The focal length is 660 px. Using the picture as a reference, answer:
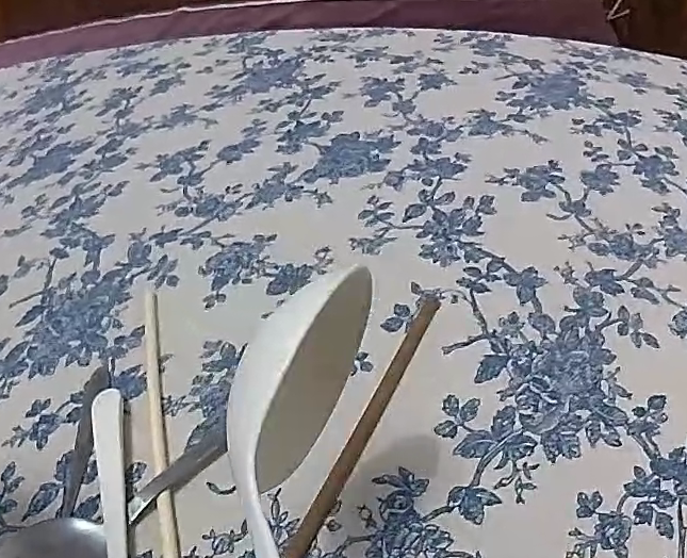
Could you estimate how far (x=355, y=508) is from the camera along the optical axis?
8.46 inches

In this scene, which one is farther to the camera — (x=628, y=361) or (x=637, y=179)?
(x=637, y=179)

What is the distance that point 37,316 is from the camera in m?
0.32

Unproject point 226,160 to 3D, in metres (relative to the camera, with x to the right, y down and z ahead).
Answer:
(-0.075, -0.080, 0.425)

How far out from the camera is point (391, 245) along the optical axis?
33.2cm

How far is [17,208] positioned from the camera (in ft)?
1.36

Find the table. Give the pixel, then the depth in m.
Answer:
[598, 378], 0.254 m

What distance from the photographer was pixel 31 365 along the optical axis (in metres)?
0.29

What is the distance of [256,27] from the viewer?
1.04 meters

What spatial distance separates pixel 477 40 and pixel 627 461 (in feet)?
1.53

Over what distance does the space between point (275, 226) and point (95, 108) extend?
291 mm

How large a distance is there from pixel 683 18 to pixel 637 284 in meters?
0.47

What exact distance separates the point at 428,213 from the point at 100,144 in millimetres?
267

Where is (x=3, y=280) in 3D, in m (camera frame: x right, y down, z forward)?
(-0.196, -0.007, 0.348)

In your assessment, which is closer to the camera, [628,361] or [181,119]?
[628,361]

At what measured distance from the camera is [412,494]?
0.715 feet

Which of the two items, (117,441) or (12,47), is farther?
(12,47)

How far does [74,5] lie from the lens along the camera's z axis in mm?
1324

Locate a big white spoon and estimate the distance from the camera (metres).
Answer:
[304, 387], 0.152 metres
